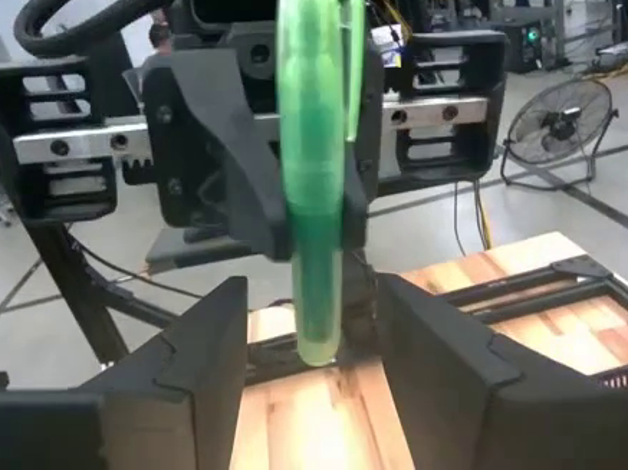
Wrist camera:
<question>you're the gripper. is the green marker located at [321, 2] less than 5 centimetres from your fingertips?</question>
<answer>nope</answer>
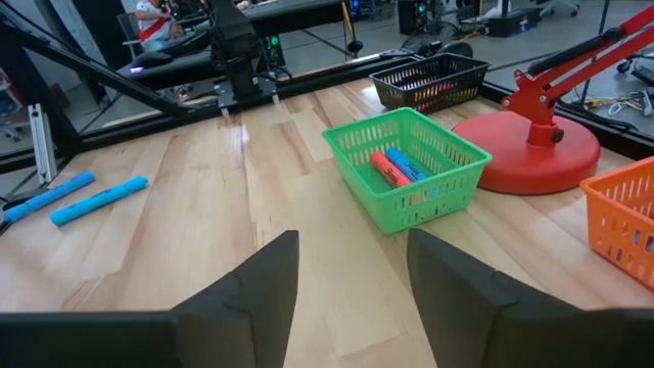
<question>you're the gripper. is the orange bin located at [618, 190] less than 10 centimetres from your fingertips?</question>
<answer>nope</answer>
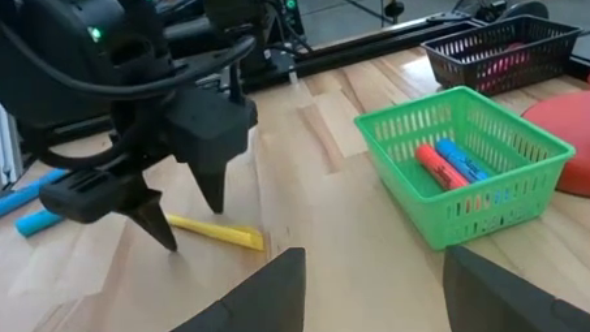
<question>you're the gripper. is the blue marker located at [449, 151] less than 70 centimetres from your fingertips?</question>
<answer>yep</answer>
